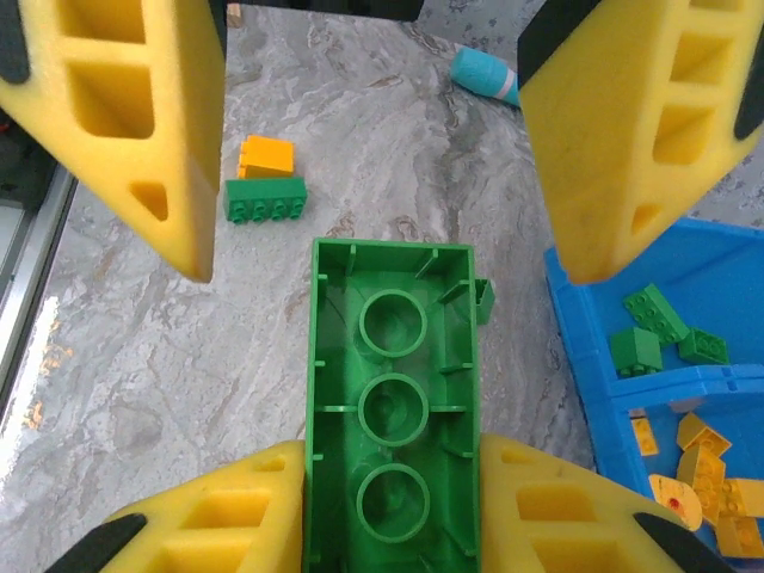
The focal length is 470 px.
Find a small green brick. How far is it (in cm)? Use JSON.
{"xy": [646, 305], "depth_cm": 49.1}
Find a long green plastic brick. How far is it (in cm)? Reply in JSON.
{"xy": [394, 369], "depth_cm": 9.5}
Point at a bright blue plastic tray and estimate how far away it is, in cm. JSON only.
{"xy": [707, 265], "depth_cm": 51.7}
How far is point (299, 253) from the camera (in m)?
0.40
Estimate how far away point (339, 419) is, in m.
0.09
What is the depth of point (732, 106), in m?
0.08
